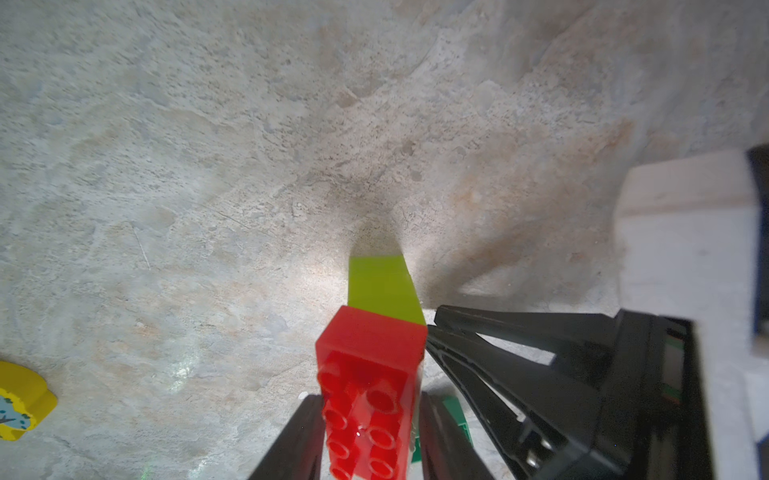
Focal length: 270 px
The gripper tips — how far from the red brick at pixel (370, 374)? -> 1 in
